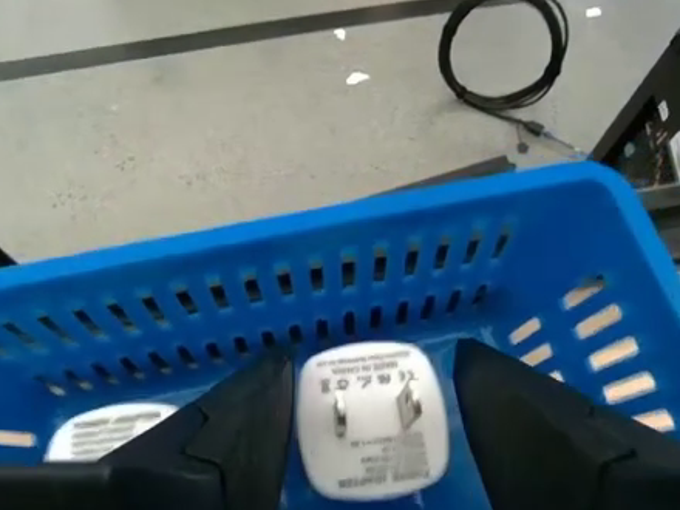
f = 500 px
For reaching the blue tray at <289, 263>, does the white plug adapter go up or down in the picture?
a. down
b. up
b
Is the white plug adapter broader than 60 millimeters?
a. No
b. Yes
a
